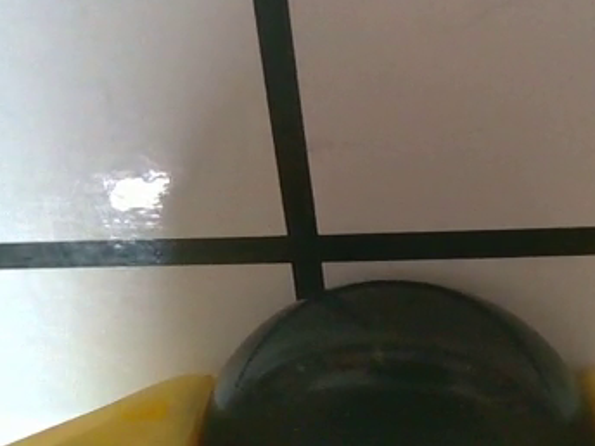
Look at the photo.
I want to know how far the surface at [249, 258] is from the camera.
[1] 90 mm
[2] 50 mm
[1] 90 mm

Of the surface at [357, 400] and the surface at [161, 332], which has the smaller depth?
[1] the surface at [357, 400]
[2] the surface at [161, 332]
[1] the surface at [357, 400]

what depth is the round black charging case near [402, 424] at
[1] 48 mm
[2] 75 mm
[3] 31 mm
[2] 75 mm

